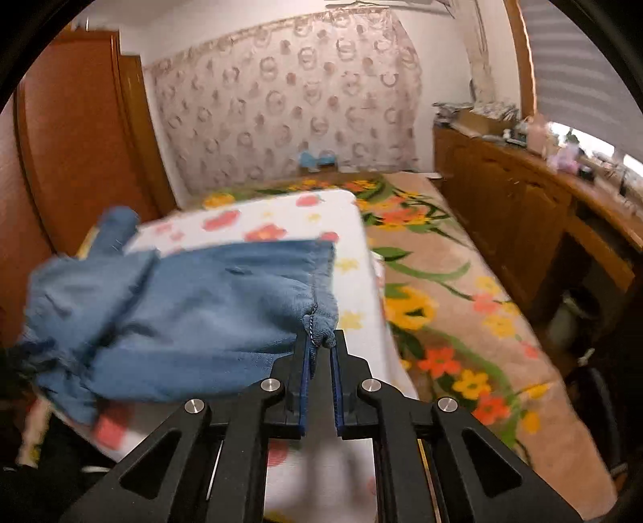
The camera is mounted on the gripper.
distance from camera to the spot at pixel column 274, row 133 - 1.80 meters
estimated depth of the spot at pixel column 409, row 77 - 1.48 meters
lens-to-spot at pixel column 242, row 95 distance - 1.58 meters
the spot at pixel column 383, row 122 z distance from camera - 1.73 meters
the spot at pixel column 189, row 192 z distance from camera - 2.05 meters
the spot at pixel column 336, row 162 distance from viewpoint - 1.95 meters
